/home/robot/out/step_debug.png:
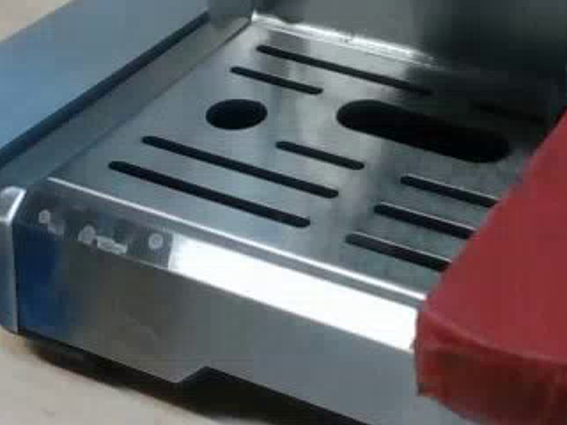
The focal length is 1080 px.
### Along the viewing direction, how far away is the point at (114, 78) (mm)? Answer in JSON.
{"estimate_mm": 384}

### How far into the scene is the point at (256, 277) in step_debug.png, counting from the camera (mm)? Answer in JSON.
{"estimate_mm": 284}

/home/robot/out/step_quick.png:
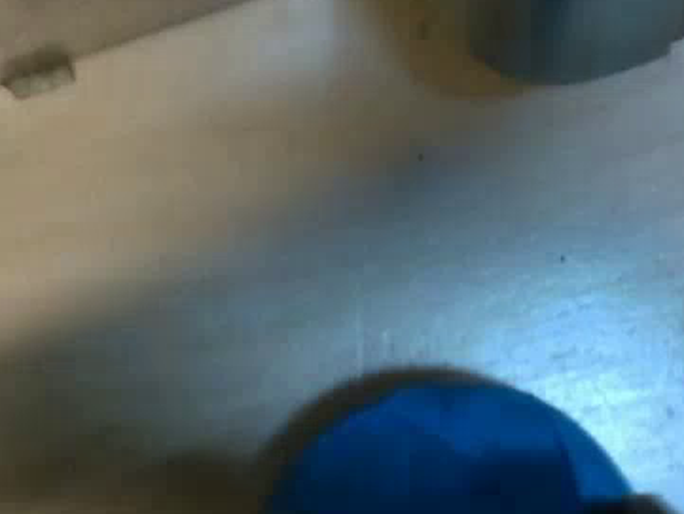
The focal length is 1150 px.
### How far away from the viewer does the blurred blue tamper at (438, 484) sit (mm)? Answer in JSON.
{"estimate_mm": 127}

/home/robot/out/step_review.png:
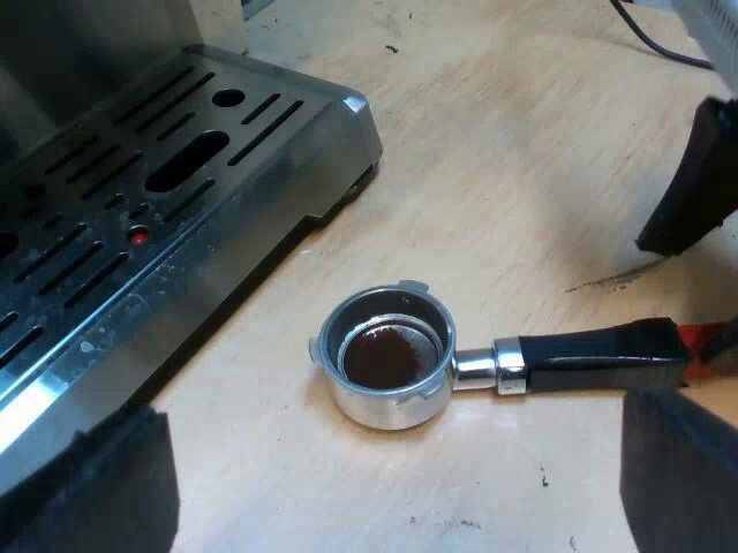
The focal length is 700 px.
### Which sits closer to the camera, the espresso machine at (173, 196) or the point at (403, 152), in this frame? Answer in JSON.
{"estimate": "espresso machine at (173, 196)"}

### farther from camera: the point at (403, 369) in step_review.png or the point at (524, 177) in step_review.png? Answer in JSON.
{"estimate": "point at (524, 177) in step_review.png"}

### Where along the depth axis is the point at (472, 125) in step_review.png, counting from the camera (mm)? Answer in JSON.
{"estimate_mm": 475}

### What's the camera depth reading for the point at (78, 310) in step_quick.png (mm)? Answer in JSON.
{"estimate_mm": 151}

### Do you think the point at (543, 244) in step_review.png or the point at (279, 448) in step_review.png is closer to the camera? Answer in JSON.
{"estimate": "point at (279, 448) in step_review.png"}

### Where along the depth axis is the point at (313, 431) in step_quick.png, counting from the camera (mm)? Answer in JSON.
{"estimate_mm": 151}

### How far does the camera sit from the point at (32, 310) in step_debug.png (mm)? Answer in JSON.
{"estimate_mm": 326}

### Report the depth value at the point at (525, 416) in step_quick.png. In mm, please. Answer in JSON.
{"estimate_mm": 135}

